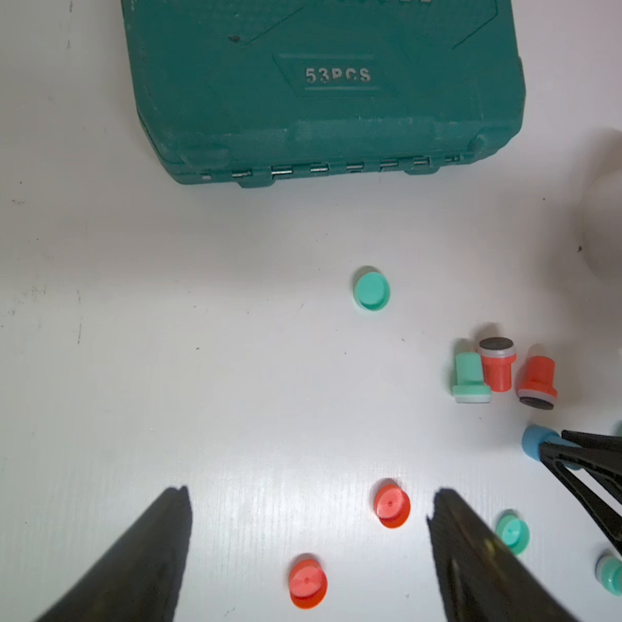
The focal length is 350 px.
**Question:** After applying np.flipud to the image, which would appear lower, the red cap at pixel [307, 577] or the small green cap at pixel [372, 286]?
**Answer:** The small green cap

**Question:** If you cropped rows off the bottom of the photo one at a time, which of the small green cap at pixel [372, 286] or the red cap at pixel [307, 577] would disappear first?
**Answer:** The red cap

